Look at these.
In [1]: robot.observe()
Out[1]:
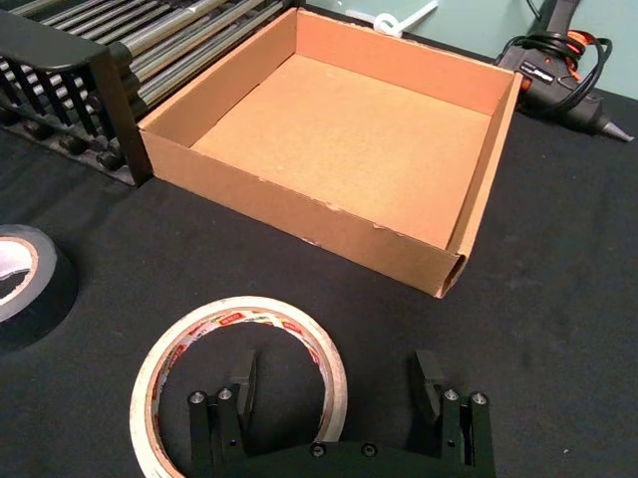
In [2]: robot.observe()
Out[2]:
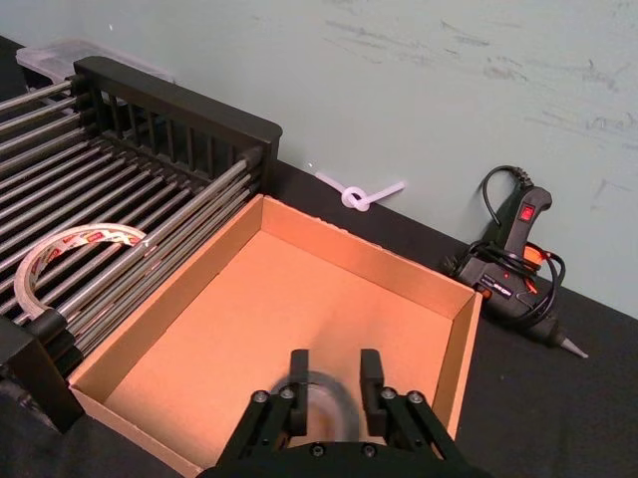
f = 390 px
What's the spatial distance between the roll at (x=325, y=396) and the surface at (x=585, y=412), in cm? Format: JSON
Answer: {"estimate_cm": 19.5}
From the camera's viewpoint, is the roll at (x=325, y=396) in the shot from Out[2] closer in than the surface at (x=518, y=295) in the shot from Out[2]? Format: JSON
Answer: {"estimate": true}
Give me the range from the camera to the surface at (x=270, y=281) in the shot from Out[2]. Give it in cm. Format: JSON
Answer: {"estimate_cm": 32.5}
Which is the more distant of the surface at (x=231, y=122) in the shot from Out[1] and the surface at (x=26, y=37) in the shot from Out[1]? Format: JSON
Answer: {"estimate": "surface at (x=231, y=122) in the shot from Out[1]"}
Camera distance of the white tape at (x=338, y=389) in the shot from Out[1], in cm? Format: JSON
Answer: {"estimate_cm": 17.2}
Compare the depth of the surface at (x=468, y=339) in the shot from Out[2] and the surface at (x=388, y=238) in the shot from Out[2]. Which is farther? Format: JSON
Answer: {"estimate": "surface at (x=388, y=238) in the shot from Out[2]"}
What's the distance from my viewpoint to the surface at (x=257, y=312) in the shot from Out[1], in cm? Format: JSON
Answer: {"estimate_cm": 19.6}
